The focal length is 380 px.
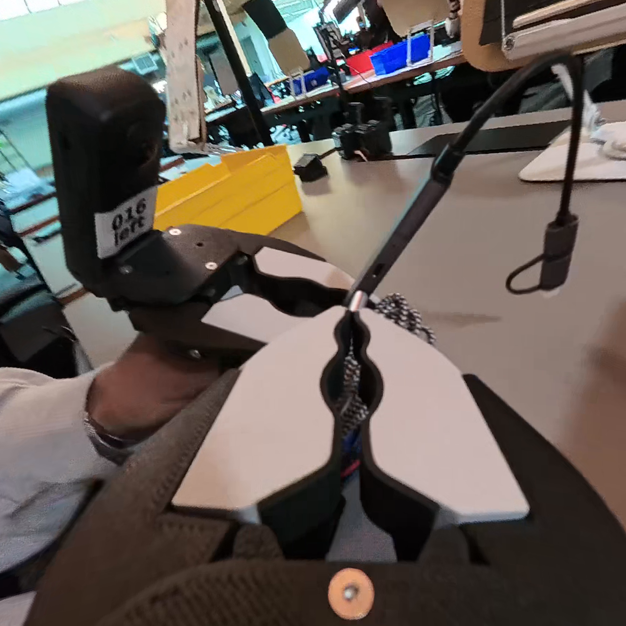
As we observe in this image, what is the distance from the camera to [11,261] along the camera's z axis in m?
5.21

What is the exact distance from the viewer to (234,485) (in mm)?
69

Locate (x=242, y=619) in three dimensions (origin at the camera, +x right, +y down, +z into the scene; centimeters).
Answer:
(-0.9, 3.9, 4.7)

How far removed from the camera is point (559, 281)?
17.2cm

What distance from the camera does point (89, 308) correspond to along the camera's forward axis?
2.092 ft

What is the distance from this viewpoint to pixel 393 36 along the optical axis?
9.669 feet

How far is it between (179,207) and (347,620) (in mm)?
530

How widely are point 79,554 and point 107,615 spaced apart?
0.01 meters

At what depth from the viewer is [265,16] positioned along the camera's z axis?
8.196ft

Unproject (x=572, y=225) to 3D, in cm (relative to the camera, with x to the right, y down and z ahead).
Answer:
(11.3, -3.7, 15.4)

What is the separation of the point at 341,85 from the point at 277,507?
8.365 ft

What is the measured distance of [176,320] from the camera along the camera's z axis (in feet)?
0.62

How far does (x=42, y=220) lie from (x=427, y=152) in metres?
1.78

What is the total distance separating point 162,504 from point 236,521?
0.01m

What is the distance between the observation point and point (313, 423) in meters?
0.08

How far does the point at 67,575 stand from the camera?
5.8 cm

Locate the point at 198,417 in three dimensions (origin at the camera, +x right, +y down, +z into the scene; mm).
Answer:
(-24, 23, 85)
